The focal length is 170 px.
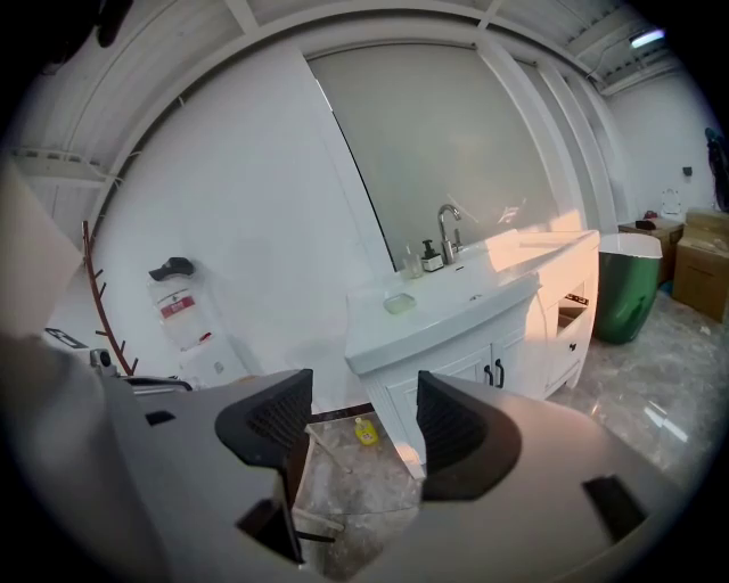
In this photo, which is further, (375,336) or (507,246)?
(507,246)

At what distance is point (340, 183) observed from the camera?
73.8cm

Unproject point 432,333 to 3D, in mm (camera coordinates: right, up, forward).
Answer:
(136, -89, 328)

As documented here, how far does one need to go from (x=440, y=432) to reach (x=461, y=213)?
1.15m

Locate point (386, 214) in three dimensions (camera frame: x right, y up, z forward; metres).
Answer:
(0.122, 0.412, 0.906)

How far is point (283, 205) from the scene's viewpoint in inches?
29.51

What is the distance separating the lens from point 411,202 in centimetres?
89.9

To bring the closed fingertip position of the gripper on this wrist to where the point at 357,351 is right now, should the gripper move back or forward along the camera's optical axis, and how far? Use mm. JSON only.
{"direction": "forward", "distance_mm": 219}

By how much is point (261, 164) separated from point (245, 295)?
707 millimetres

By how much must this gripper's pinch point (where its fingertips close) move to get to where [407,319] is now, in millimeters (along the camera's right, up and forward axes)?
(112, -23, 310)

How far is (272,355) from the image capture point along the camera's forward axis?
88.9 cm

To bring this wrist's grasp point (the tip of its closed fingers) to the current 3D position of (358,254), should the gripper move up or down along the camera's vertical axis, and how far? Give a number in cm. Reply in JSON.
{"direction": "up", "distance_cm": 21.5}

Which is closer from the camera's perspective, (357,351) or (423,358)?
(357,351)

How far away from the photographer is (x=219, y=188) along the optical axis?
715 millimetres

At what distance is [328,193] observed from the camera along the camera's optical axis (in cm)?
74.5

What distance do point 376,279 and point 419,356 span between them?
0.50 meters

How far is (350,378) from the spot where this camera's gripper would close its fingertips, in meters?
0.94

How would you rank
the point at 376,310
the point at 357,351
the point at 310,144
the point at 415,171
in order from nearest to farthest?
the point at 357,351 → the point at 376,310 → the point at 310,144 → the point at 415,171

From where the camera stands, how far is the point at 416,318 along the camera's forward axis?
40.2 centimetres

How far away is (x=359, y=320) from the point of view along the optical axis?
1.650 ft

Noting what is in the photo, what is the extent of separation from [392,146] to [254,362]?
1.54 m

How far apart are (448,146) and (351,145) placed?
60.9 cm

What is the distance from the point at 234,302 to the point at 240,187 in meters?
0.63

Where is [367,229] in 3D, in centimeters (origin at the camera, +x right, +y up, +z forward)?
(1.2, 27.8, 77.9)

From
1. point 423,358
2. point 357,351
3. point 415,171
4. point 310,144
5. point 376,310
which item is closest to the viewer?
point 357,351

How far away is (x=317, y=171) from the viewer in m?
0.72
